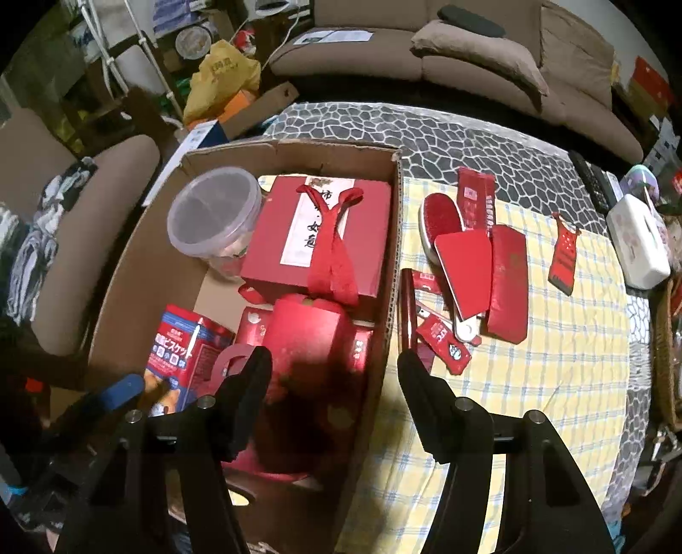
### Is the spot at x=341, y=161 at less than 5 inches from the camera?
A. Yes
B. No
B.

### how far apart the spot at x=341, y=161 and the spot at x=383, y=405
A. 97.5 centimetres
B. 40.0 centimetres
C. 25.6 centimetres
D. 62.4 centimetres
C.

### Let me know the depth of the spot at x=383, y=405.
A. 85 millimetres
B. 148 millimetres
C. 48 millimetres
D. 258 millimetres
D.

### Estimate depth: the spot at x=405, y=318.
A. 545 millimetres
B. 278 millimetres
B.

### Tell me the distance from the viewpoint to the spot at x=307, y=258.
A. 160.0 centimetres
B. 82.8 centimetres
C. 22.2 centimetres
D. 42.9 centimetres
C.

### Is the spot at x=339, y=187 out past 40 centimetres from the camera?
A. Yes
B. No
B.

